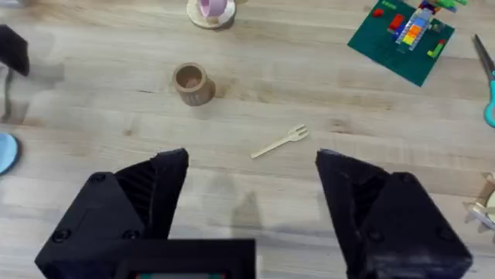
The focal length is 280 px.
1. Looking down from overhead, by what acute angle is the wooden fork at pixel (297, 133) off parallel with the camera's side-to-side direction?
Roughly 29°
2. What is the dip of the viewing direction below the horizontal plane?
Roughly 73°
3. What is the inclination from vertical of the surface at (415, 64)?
Roughly 88°
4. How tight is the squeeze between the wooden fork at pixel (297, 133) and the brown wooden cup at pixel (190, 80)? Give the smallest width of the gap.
Roughly 122 millimeters
